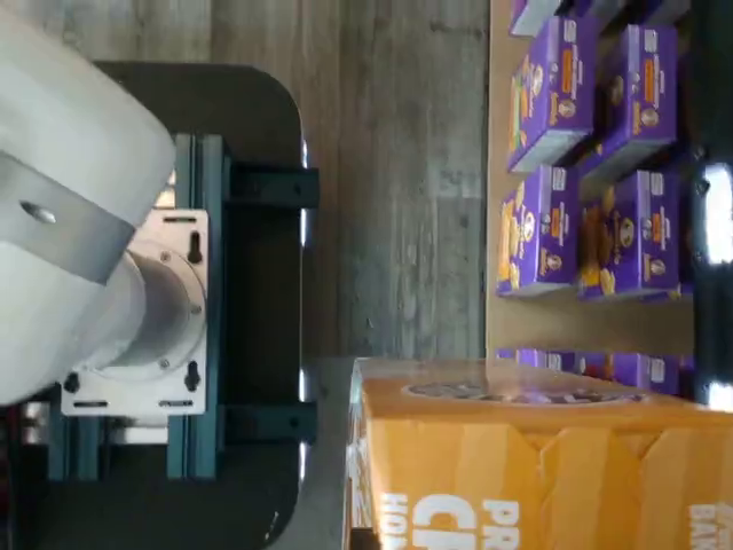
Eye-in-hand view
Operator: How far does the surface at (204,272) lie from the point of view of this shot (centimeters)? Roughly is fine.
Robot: 65 cm.
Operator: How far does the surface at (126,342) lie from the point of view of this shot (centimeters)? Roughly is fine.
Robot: 49 cm.
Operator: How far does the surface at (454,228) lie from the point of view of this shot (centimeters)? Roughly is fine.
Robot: 107 cm.
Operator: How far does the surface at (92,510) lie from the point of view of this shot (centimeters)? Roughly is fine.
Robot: 69 cm.
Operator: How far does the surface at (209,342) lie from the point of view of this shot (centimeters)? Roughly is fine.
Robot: 64 cm.
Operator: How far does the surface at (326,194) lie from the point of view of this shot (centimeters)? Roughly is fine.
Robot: 107 cm.
